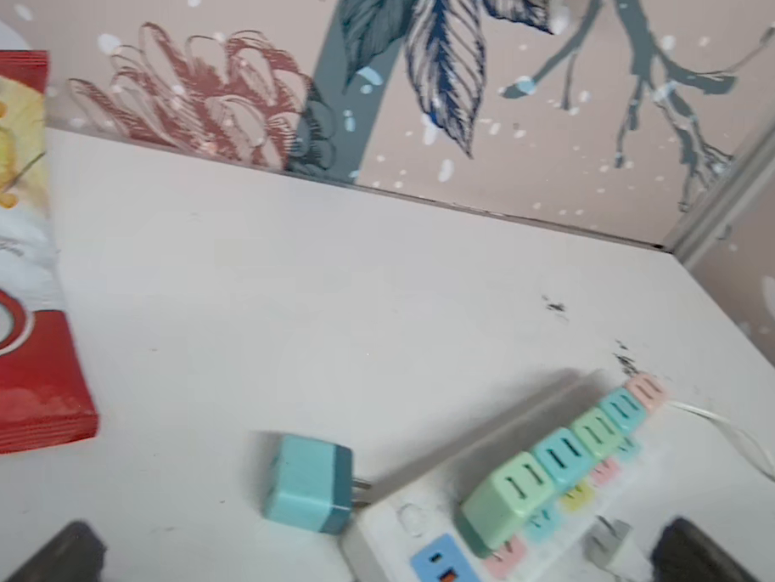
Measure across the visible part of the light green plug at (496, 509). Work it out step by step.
True size ~ 5.1 cm
Endpoints: (472, 533), (540, 466)
Size in pixels = sqrt((540 - 472)**2 + (533 - 466)**2) = 95 px
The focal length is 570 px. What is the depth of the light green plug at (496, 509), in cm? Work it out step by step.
Distance = focal length * true size / size in pixels = 570 * 5.1 / 95 = 30.6 cm
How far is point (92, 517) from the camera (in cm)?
28.6
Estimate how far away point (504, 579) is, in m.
0.32
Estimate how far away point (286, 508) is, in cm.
31.3
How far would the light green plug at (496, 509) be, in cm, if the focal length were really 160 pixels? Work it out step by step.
Distance = focal length * true size / size in pixels = 160 * 5.1 / 95 = 8.6 cm
